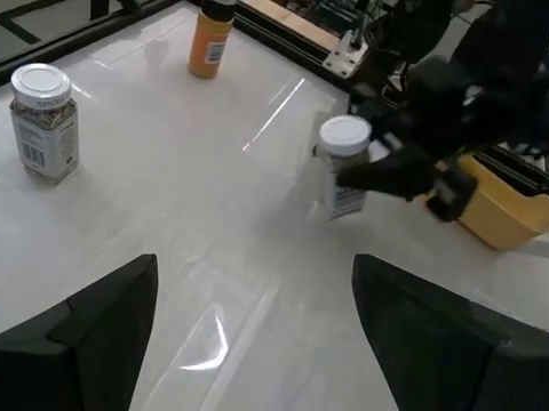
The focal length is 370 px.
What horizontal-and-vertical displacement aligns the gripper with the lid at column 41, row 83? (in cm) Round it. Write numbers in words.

left: sixteen centimetres; up: five centimetres

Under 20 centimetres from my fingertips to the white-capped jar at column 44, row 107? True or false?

false

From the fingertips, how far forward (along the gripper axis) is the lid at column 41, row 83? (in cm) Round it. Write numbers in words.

twenty-two centimetres

